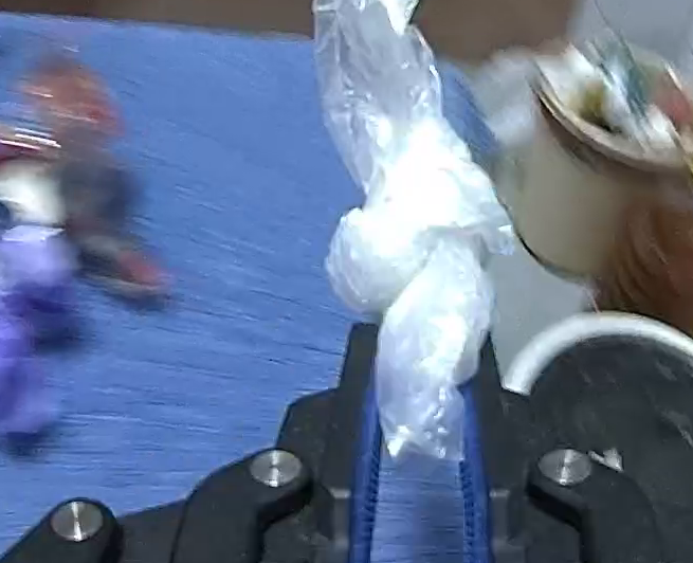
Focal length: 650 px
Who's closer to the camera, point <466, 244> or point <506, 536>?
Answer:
point <506, 536>
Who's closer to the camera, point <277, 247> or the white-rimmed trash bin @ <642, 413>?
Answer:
point <277, 247>
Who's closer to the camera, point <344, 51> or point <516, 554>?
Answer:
point <516, 554>
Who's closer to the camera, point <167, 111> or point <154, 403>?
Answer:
point <154, 403>
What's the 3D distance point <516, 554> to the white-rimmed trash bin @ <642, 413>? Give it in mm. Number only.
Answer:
615
